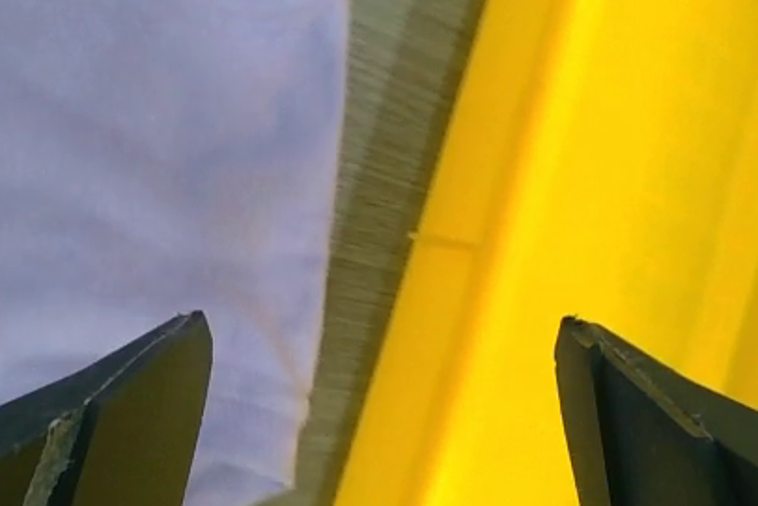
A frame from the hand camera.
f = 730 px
Query: am i left of the yellow tray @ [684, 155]
Result: Yes
Query: Robot, how far forward along the gripper's axis is the yellow tray from your fingertips? Answer in a sentence.
Result: Projected onto the approach axis, the distance from the fingertips to the yellow tray comes to 17.0 centimetres.
